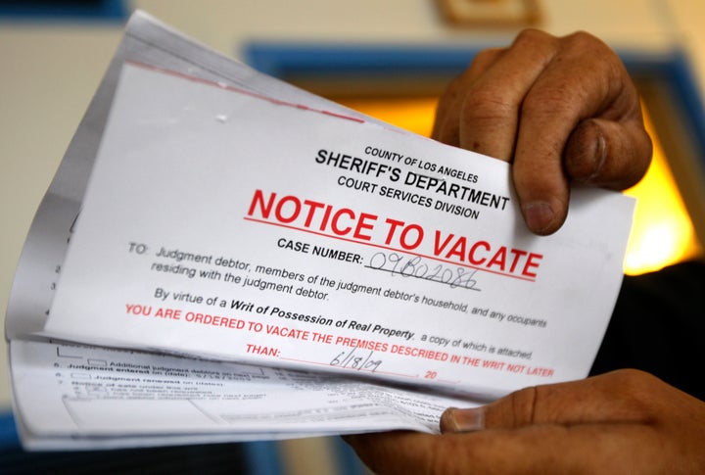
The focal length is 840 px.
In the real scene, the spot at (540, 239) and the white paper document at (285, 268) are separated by 0.116 metres, point to point.
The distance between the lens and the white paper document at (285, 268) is 0.322 metres.
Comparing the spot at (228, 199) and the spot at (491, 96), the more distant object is the spot at (491, 96).
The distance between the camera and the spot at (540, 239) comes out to 0.365 metres.
